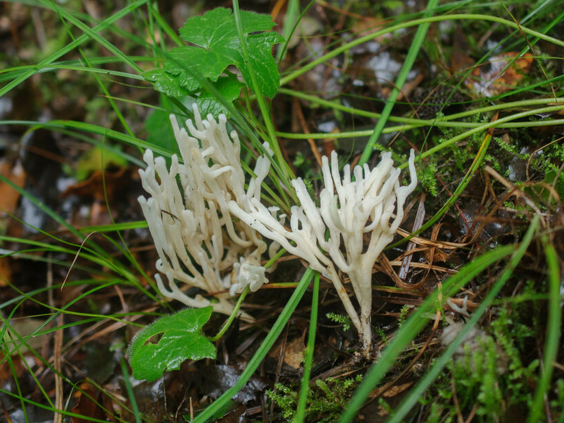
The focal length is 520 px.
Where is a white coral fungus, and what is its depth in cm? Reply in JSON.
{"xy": [203, 214], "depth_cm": 16.4}
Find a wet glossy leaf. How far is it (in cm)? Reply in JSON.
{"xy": [220, 54], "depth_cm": 16.4}
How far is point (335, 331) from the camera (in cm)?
16.5
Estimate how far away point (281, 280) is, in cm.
18.2
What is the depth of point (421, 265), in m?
0.160
